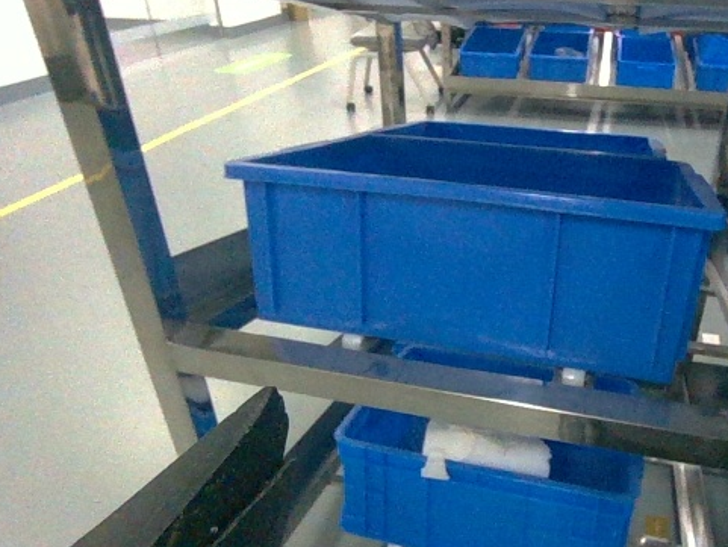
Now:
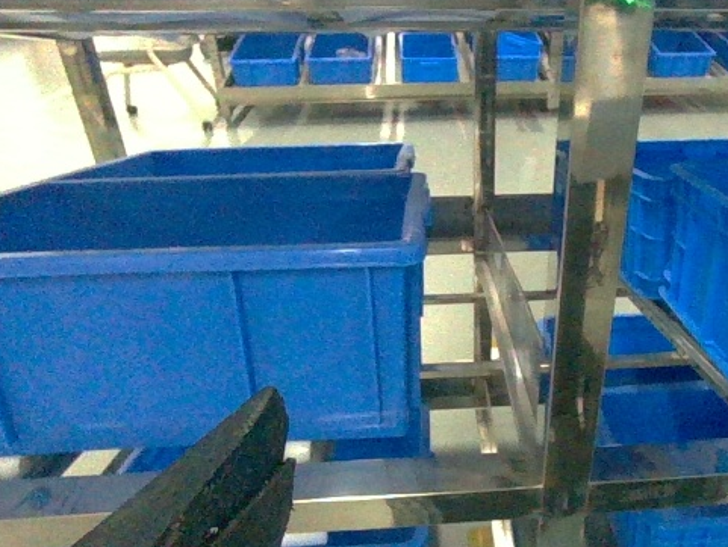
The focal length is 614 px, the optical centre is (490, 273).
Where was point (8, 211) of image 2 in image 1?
[349, 152]
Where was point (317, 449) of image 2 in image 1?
[589, 378]
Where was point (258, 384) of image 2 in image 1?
[556, 312]
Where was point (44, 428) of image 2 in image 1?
[387, 317]
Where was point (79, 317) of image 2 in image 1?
[434, 233]
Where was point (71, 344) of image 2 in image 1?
[422, 254]
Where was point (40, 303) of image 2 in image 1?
[409, 218]
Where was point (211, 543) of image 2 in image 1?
on the gripper
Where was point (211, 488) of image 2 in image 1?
on the gripper
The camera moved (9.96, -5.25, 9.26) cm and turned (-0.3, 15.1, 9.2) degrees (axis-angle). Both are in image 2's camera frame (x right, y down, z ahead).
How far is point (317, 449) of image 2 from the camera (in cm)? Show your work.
Match in image 1: (589, 378)
Lens distortion: small
Corrected for the turn = (589, 378) rotated by (0.3, -15.1, -9.2) degrees = (442, 370)
Parallax in x = 442 - 317 = 125 px
Pixels from centre = 442 - 490 = -48 px
Depth = (focal length · move right - pixels from centre · move ahead) / parallax = (614 · 9.96 - (-48) · 9.26) / 125 = (6115.44 - (-444.48)) / 125 = 6559.92 / 125 = 52.5 cm
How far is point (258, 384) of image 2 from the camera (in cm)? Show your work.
Match in image 1: (556, 312)
Lens distortion: small
Corrected for the turn = (556, 312) rotated by (0.3, -15.1, -9.2) degrees = (399, 311)
Parallax in x = 399 - 258 = 141 px
Pixels from centre = 399 - 490 = -91 px
Depth = (focal length · move right - pixels from centre · move ahead) / parallax = (614 · 9.96 - (-91) · 9.26) / 141 = (6115.44 - (-842.66)) / 141 = 6958.1 / 141 = 49.3 cm
